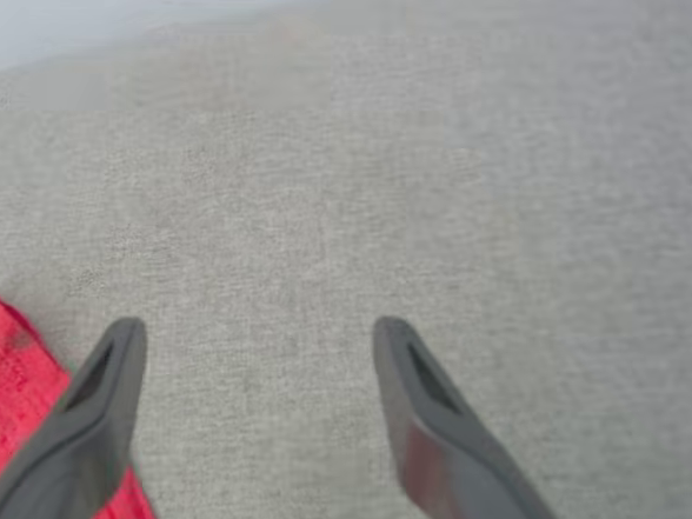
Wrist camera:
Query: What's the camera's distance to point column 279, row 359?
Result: Its depth is about 202 mm.
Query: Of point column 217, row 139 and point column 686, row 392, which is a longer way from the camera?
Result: The more distant is point column 217, row 139.
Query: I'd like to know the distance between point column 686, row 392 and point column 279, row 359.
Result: It's about 126 mm.
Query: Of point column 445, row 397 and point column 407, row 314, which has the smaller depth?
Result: point column 445, row 397
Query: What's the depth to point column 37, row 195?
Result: About 280 mm from the camera.
